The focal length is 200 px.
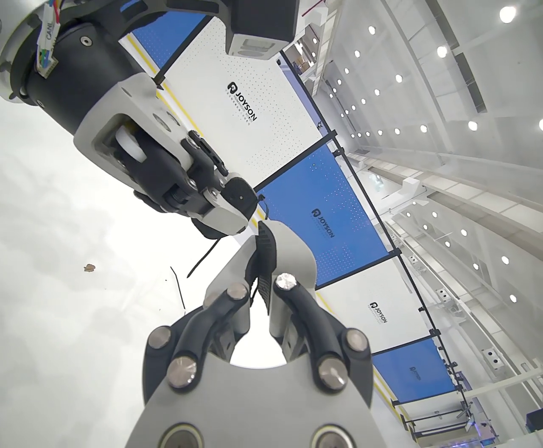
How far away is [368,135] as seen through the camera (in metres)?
6.726

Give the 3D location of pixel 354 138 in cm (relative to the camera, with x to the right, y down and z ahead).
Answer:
(319.2, -300.1, 687.9)

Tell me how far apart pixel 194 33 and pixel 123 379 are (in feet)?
7.717

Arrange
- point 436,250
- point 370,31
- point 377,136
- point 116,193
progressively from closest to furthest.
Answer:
point 116,193 → point 370,31 → point 436,250 → point 377,136

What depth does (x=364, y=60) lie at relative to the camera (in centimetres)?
496.0

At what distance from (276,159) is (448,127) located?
4.742 meters

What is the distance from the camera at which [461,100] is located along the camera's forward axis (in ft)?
11.582

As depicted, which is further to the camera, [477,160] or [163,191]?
[477,160]

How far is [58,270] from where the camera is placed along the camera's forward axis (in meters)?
0.249

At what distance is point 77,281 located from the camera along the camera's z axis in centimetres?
26.1

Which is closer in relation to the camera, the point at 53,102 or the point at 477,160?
the point at 53,102

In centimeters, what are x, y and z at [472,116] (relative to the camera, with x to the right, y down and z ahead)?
(408.0, -211.6, 351.6)

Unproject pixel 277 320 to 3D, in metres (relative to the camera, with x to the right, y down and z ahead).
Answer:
(0.007, 0.040, 0.088)

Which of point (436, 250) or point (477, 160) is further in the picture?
point (436, 250)

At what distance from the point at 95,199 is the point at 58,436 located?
0.300 meters

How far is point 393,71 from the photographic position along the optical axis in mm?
4441

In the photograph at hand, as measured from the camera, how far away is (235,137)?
77.74 inches

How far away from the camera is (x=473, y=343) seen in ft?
13.189

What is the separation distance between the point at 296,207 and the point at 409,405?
3649 millimetres

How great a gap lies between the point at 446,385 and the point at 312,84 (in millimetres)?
7635

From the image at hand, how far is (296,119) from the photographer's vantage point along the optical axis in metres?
1.777

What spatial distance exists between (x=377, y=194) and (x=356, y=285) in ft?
13.775

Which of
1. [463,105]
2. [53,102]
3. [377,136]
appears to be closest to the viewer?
[53,102]
